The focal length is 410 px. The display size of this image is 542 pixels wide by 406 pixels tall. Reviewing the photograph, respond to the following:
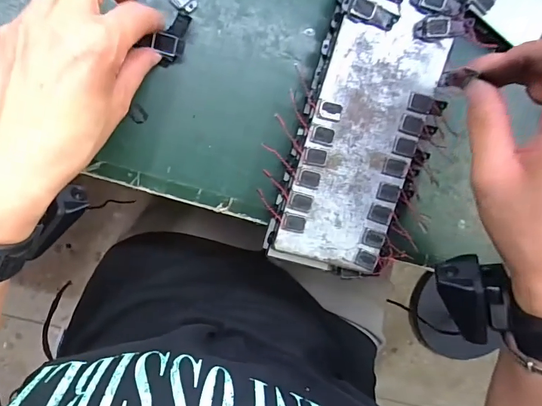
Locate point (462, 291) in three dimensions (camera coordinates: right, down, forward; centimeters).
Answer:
(12.9, 6.2, 30.2)

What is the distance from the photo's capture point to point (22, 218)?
0.219 meters

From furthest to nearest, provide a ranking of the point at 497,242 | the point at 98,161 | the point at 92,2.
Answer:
the point at 98,161, the point at 497,242, the point at 92,2

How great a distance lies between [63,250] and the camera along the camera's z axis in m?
0.967

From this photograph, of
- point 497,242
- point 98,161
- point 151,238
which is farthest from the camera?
point 151,238

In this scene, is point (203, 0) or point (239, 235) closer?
point (203, 0)

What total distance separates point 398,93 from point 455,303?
155 mm

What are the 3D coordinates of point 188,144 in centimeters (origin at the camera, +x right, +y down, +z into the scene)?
(-6.4, -4.5, 31.2)

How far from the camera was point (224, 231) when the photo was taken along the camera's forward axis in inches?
18.11

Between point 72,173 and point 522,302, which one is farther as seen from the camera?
point 522,302

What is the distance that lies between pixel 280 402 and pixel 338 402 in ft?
0.160

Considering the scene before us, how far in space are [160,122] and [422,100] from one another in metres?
0.190

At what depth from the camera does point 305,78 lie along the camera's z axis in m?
0.323

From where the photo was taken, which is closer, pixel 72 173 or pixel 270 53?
pixel 72 173

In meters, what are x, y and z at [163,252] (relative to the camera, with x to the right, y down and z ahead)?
(-0.122, 0.055, 0.445)

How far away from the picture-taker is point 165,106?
0.997 ft

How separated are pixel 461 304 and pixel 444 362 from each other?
3.071 ft

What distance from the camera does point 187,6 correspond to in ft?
0.978

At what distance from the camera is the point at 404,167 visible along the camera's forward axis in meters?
0.317

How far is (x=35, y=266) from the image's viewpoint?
0.956m

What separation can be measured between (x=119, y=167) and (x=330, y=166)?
158mm

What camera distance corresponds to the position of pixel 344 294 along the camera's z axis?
17.58 inches

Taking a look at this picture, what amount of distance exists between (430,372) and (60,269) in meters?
1.021
